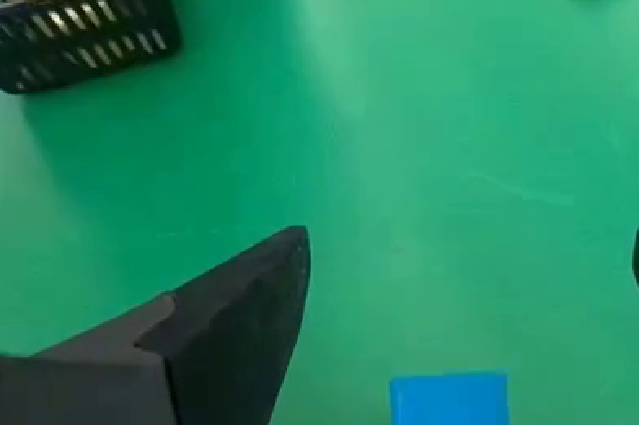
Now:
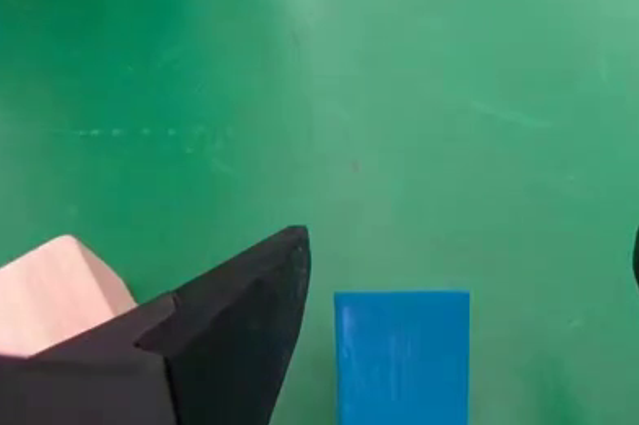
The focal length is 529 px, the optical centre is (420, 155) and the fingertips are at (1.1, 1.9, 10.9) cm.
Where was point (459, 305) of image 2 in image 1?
[498, 385]
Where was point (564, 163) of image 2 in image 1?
[587, 236]
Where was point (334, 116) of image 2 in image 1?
[377, 206]
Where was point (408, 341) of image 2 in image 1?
[455, 420]
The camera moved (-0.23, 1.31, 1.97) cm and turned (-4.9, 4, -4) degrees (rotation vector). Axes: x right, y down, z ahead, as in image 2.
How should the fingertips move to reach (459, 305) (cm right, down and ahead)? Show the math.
Match in image 1: (498, 385)
Lens distortion: small
With the camera's turn undone = (498, 385) rotated by (4.9, -4, 4) degrees = (445, 335)
Disparity in y = 335 − 305 = 30 px
Pixels from centre = 335 − 155 = 180 px
Depth = (focal length × move down − pixels from centre × move ahead) / disparity = (529 × 1.31 − 180 × 1.97) / 30 = (692.99 − 354.6) / 30 = 338.39 / 30 = 11.3 cm
Right of the camera = (x − centre x) × depth / focal length = (459 − 420) × 11.3 / 529 = 0.8 cm
Down from the camera = (y − centre y) × depth / focal length = (305 − 155) × 11.3 / 529 = 3.2 cm
From the fingertips = (right, down, depth) − fingertips = (0.8, 3.2, 11.3) − (1.1, 1.9, 10.9) = (-0.3, 1.3, 0.4) cm
Would the fingertips close on that exact spot? maybe
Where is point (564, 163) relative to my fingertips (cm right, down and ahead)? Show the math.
Match in image 1: (587, 236)
Lens distortion: small
With the camera's turn undone = (587, 236) rotated by (4.9, -4, 4) degrees = (541, 199)
Disparity in y = 199 − 163 = 36 px
Pixels from centre = 199 − 155 = 44 px
Depth = (focal length × move down − pixels from centre × move ahead) / disparity = (529 × 1.31 − 44 × 1.97) / 36 = (692.99 − 86.68) / 36 = 606.31 / 36 = 16.8 cm
Right of the camera = (x − centre x) × depth / focal length = (564 − 420) × 16.8 / 529 = 4.6 cm
Down from the camera = (y − centre y) × depth / focal length = (163 − 155) × 16.8 / 529 = 0.3 cm
From the fingertips = (right, down, depth) − fingertips = (4.6, 0.3, 16.8) − (1.1, 1.9, 10.9) = (3.5, -1.6, 5.9) cm
Would the fingertips close on that exact spot? no
